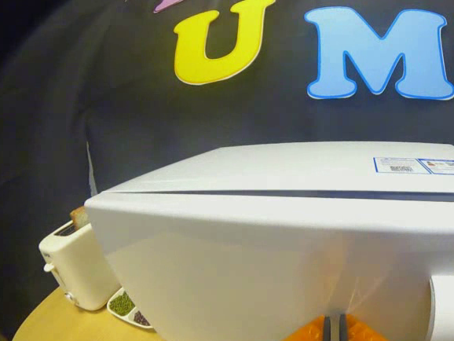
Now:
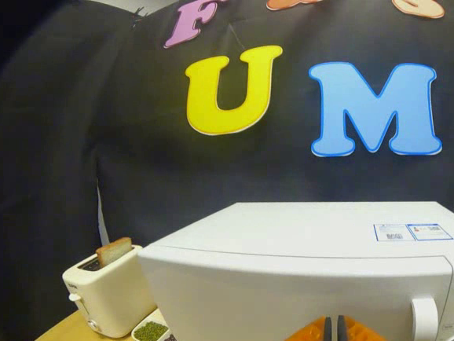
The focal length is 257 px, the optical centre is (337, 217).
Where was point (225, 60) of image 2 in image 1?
[214, 13]
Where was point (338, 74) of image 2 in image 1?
[337, 17]
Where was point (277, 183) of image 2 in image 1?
[269, 132]
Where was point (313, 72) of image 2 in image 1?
[308, 16]
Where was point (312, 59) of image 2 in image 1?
[308, 6]
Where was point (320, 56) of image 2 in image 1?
[316, 4]
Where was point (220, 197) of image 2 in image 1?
[208, 151]
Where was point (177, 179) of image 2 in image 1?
[165, 135]
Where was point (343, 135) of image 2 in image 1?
[343, 76]
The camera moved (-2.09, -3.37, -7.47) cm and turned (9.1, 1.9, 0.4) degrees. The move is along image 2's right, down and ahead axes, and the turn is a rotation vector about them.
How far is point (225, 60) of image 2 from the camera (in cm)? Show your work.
In image 1: (214, 13)
Lens distortion: too large to triangulate
Depth ≈ 57.2 cm
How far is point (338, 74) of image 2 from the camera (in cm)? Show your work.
In image 1: (337, 17)
Lens distortion: too large to triangulate
Depth ≈ 57.6 cm
